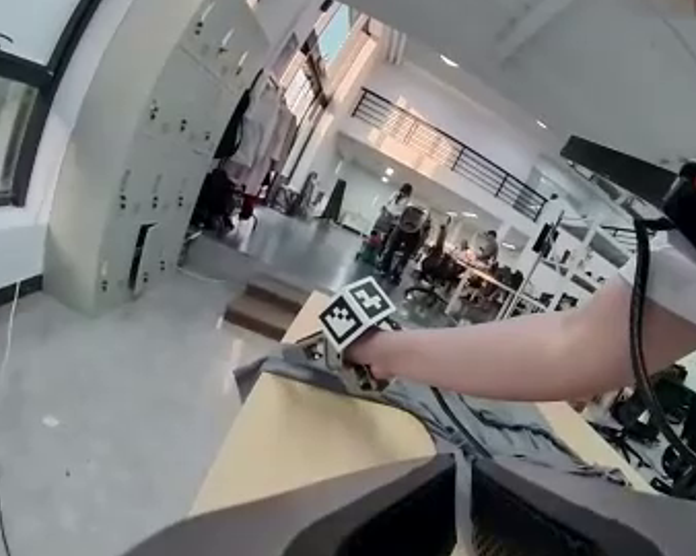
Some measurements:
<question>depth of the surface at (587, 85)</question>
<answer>72.5 in</answer>
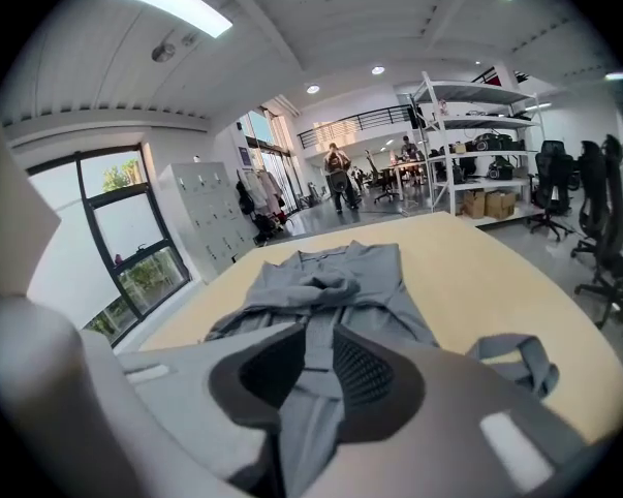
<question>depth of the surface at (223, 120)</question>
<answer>82.1 in</answer>
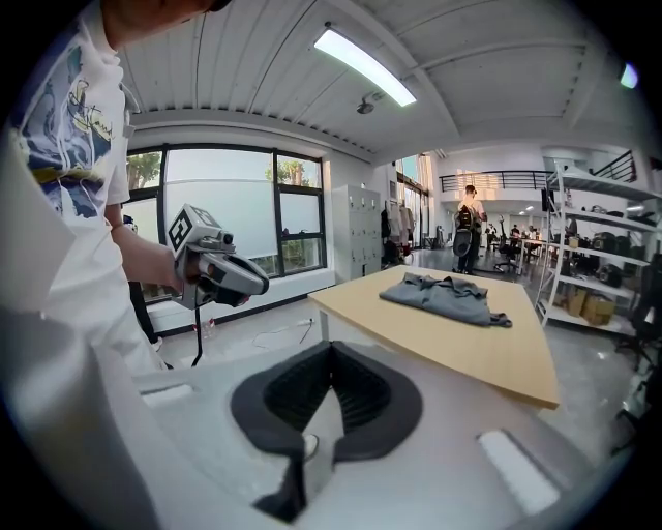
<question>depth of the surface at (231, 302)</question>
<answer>9.4 in</answer>
